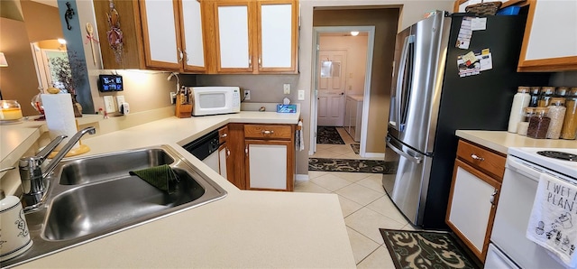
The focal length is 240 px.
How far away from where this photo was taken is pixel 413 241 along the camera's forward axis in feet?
6.28

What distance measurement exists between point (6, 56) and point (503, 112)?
3.42 metres

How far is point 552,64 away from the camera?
4.79ft

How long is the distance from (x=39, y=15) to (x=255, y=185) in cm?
204

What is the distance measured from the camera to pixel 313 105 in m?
3.93

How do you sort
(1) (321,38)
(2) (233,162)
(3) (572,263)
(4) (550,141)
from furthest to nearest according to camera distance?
(1) (321,38) > (2) (233,162) > (4) (550,141) > (3) (572,263)

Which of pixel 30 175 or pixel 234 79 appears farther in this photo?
pixel 234 79

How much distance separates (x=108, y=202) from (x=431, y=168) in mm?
2119

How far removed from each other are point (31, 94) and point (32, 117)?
1.00ft

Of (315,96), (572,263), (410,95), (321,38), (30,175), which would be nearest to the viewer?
(30,175)

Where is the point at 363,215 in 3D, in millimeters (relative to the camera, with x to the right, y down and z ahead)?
(713, 764, 2285)

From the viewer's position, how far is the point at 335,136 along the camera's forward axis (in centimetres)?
532

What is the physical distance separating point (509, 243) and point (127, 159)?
2124mm

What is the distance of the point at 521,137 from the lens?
1.63 m

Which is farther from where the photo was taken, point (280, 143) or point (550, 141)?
point (280, 143)

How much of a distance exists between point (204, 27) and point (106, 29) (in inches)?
37.5

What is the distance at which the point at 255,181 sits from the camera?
8.22 ft

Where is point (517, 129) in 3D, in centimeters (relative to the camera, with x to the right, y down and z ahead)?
(164, -4, 172)

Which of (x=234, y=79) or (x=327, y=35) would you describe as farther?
(x=327, y=35)

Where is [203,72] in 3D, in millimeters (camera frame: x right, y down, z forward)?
(-863, -625, 2443)

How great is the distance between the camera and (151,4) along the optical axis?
1.68 m

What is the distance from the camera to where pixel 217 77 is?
9.30 feet

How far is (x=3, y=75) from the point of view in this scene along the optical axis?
4.93 ft
